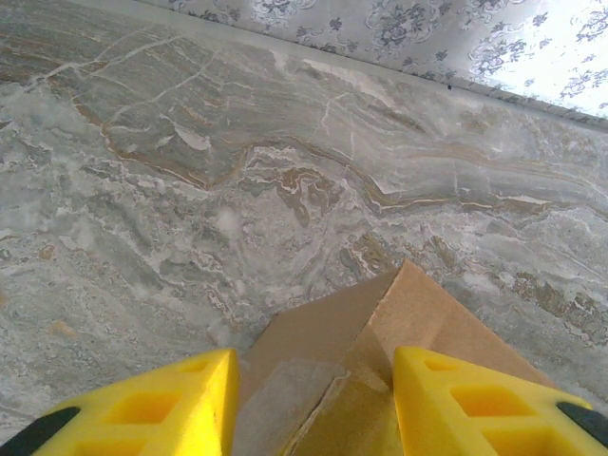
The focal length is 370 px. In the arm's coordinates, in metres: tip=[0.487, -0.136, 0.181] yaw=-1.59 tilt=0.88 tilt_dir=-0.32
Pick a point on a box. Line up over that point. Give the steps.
Box: at (317, 370)
Going straight down, the gripper lands at: (283, 370)
Error right in the image ~ 0.006 m
Error up in the image ~ -0.001 m
Image right, in the arm's axes = (cos(yaw), sin(yaw)) = (cos(-1.59), sin(-1.59)) = (-0.019, -1.000)
Image up, in the arm's axes = (-sin(yaw), cos(yaw)) = (1.000, -0.019)
Move = error right * image right + error up * image up = 0.006 * (-0.019, -1.000) + (-0.001) * (1.000, -0.019) = (-0.001, -0.006) m
New position = tip + move = (0.487, -0.136) + (-0.001, -0.006) = (0.486, -0.142) m
Length of the move = sqrt((-0.001)**2 + (-0.006)**2) = 0.006 m
Already lined up (within 0.02 m)? 0.006 < 0.02, so yes
